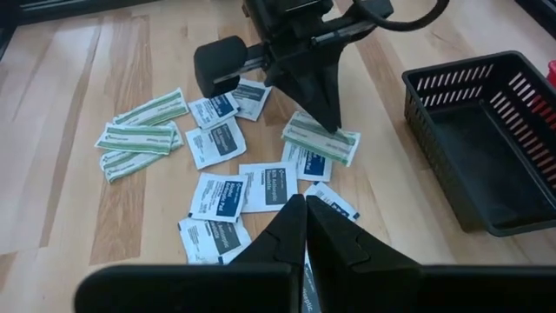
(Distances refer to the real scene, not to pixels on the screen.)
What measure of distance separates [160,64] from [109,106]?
0.085 metres

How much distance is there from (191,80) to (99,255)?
217 millimetres

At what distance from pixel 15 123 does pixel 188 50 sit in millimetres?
229

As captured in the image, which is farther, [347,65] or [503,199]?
[347,65]

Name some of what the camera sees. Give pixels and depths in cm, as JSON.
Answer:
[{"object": "green-white strip", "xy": [321, 138], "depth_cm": 28.5}]

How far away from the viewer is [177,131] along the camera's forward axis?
313 millimetres

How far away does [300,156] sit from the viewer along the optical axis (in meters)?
0.286

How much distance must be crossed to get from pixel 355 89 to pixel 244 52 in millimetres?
150

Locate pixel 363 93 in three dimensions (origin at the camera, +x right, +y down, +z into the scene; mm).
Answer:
(97, -72, 321)

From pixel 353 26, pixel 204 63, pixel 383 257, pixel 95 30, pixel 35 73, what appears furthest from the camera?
pixel 95 30

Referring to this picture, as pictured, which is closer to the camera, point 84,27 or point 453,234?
point 453,234

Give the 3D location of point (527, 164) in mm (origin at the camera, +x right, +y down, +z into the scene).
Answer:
(228, 7, 256)

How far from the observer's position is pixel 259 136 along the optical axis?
30.3 cm

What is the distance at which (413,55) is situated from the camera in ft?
1.125

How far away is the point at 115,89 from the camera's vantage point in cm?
35.8

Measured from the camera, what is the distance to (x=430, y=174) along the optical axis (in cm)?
26.4

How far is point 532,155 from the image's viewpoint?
0.252m

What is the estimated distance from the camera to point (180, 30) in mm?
407
